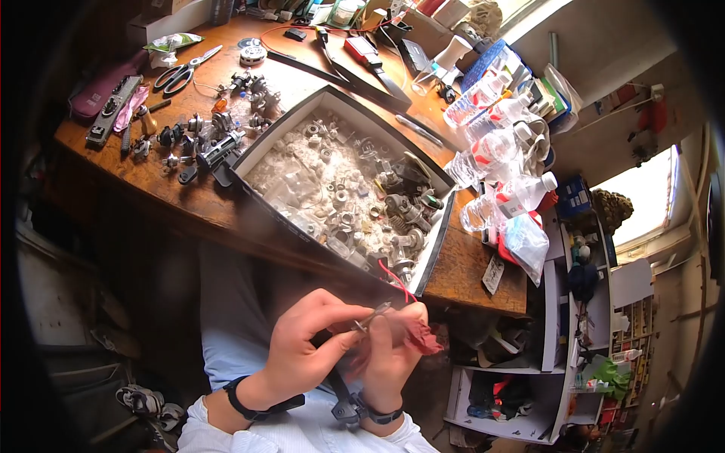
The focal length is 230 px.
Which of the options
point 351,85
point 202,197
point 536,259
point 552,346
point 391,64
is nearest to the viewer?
point 202,197

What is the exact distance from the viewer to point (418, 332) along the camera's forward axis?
20.9 cm

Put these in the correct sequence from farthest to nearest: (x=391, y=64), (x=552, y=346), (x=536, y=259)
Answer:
(x=552, y=346) → (x=391, y=64) → (x=536, y=259)

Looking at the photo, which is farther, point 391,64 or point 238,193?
point 391,64

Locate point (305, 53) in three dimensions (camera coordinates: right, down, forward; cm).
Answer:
(-16.1, -41.8, 43.3)

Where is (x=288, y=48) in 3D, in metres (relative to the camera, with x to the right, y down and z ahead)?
(-0.203, -0.435, 0.420)

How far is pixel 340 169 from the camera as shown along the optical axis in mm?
386

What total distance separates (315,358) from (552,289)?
1.185m

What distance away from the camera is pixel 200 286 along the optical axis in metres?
0.424

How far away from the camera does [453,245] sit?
458 mm

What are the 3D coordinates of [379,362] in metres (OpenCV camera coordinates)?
(0.008, 0.139, 0.210)

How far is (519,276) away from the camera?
55.5cm

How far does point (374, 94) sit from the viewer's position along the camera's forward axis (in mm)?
467

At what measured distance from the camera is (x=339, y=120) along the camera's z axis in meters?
0.401

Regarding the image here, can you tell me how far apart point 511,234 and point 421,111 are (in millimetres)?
387

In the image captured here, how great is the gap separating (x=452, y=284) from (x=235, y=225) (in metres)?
0.391

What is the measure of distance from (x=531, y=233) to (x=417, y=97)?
48.2 cm

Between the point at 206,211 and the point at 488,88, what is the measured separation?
0.659 m

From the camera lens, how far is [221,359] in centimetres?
35.8

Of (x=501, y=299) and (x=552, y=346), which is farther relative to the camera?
(x=552, y=346)

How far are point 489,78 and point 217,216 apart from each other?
0.658 metres

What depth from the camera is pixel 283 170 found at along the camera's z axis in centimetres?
33.5

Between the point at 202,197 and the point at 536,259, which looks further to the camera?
the point at 536,259
